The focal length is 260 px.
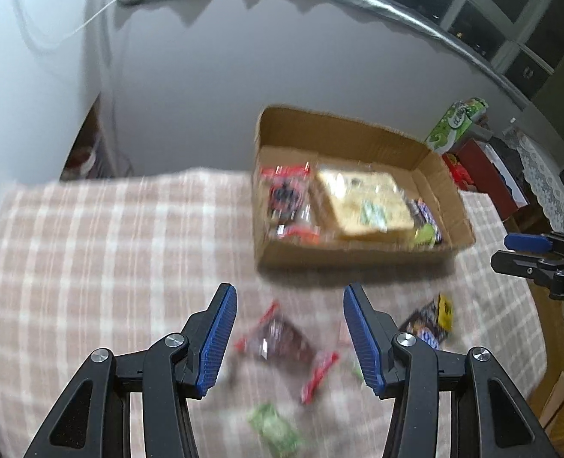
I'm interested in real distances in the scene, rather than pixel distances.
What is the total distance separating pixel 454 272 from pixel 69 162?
2.739 ft

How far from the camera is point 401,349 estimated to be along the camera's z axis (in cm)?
7.0

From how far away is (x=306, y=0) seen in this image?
0.42 meters

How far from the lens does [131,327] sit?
0.604 ft

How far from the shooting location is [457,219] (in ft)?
0.94

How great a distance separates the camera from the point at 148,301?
0.20m

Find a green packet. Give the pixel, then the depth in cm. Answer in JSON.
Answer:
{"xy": [276, 429], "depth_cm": 17.1}

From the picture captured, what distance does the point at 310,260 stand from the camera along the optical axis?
0.23m

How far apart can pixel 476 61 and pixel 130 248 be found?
1.03 m

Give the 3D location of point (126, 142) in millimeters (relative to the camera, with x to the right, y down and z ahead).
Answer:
(-469, -255, 662)

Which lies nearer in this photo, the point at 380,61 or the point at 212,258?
the point at 212,258

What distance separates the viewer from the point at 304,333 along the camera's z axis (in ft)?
0.73

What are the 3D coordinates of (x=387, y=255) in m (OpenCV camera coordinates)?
(0.096, 0.024, 0.227)

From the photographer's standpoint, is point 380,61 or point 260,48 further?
point 380,61

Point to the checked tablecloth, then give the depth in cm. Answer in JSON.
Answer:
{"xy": [103, 237], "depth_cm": 21.2}

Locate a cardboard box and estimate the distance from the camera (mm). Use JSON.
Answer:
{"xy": [355, 138], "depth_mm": 321}

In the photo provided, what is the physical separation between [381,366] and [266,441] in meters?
0.17

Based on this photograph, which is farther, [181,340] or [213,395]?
[213,395]

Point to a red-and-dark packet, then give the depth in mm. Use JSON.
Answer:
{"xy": [285, 344], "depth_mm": 205}

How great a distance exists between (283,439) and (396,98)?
0.87 meters

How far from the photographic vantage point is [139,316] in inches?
7.52
